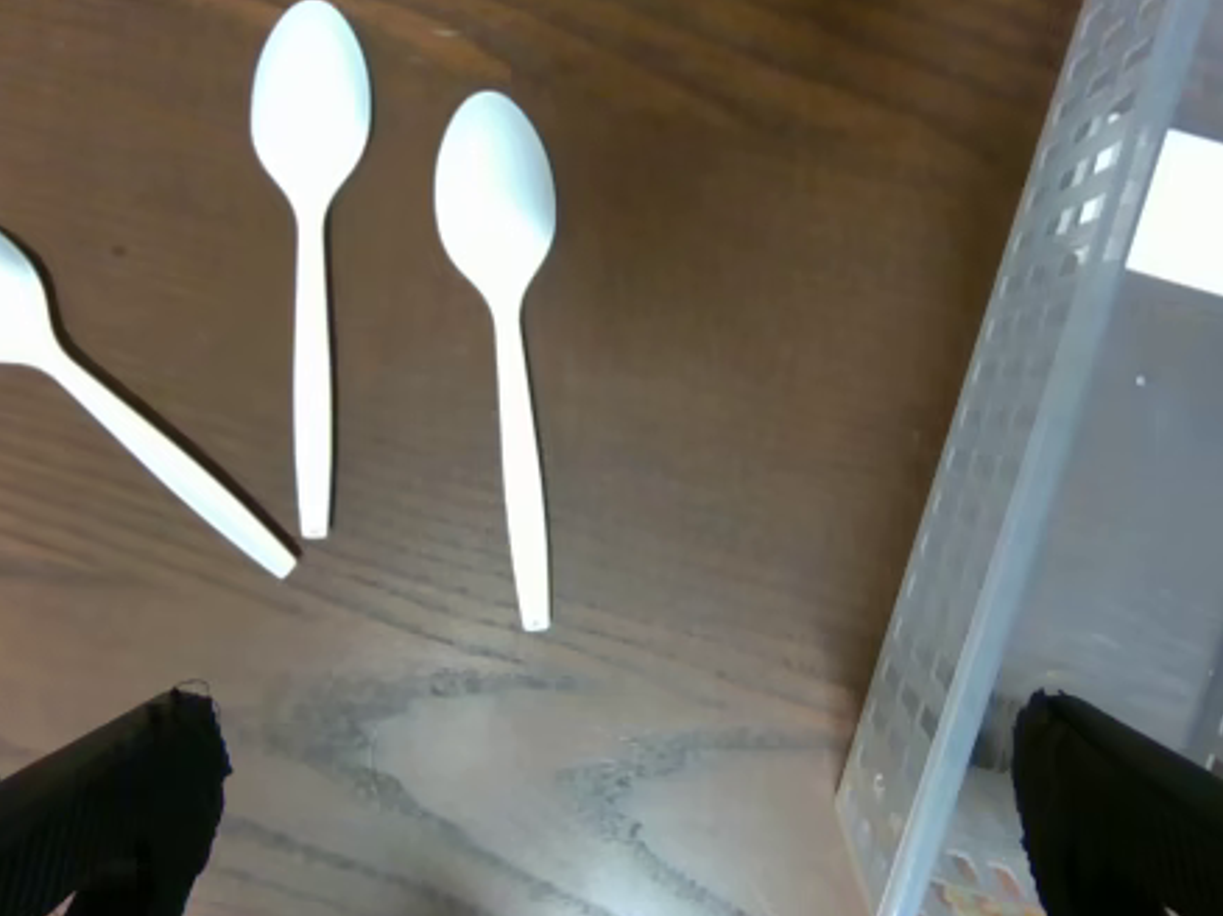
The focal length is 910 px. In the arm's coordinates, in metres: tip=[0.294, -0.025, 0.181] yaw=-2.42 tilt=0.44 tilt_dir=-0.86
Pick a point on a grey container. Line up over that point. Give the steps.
Grey container: pixel (1199, 559)
Where the gripper would land: (601, 521)
Offset right in the picture: about 0.190 m
Offset up in the picture: about -0.010 m
Picture right, in the arm's axes = (cos(yaw), sin(yaw)) = (cos(-2.42), sin(-2.42)) = (-0.751, -0.661)
Picture up, in the arm's axes = (-sin(yaw), cos(yaw)) = (0.661, -0.751)
Move = offset right * picture right + offset up * picture up = 0.190 * (-0.751, -0.661) + (-0.010) * (0.661, -0.751) = (-0.149, -0.118) m
New position = tip + move = (0.294, -0.025) + (-0.149, -0.118) = (0.145, -0.143) m
Distance to move = sqrt((-0.149)^2 + (-0.118)^2) = 0.190 m
Lined up before moving (within 0.02 m)? 0.190 >= 0.02, so no
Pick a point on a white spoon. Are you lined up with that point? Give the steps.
White spoon: pixel (311, 82)
Where the gripper would land: (601, 521)
Offset right in the picture: about -0.091 m
Offset up in the picture: about 0.136 m
Picture right, in the arm's axes = (cos(yaw), sin(yaw)) = (cos(-2.42), sin(-2.42)) = (-0.751, -0.661)
Picture up, in the arm's axes = (-sin(yaw), cos(yaw)) = (0.661, -0.751)
Move = offset right * picture right + offset up * picture up = -0.091 * (-0.751, -0.661) + 0.136 * (0.661, -0.751) = (0.158, -0.042) m
New position = tip + move = (0.294, -0.025) + (0.158, -0.042) = (0.452, -0.067) m
Distance to move = sqrt(0.158^2 + (-0.042)^2) = 0.163 m
Lined up (within 0.02 m)? 0.163 >= 0.02, so no
